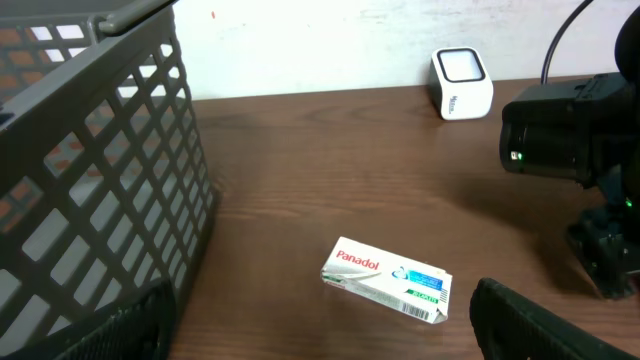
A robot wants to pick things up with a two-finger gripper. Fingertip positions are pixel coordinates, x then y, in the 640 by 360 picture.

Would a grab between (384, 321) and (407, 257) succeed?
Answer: Yes

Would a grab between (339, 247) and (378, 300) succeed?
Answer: No

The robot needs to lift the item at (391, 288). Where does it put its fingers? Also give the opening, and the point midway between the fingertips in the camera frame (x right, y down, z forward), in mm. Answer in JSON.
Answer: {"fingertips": [[356, 314], [373, 243]], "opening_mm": 90, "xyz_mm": [46, 106, 358]}

